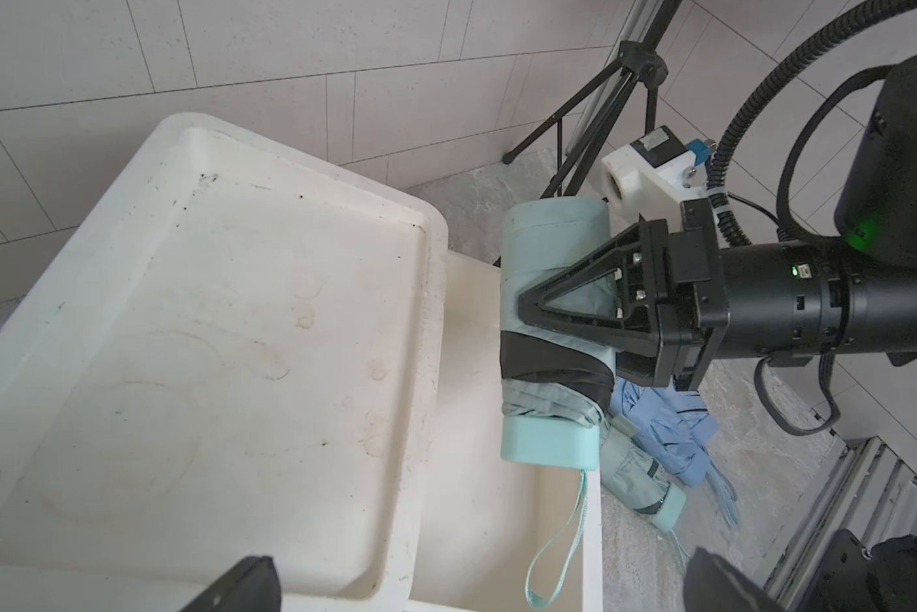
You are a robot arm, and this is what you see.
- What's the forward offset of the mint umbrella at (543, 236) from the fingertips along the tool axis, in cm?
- about 20.8 cm
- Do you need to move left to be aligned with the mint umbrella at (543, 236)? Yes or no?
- no
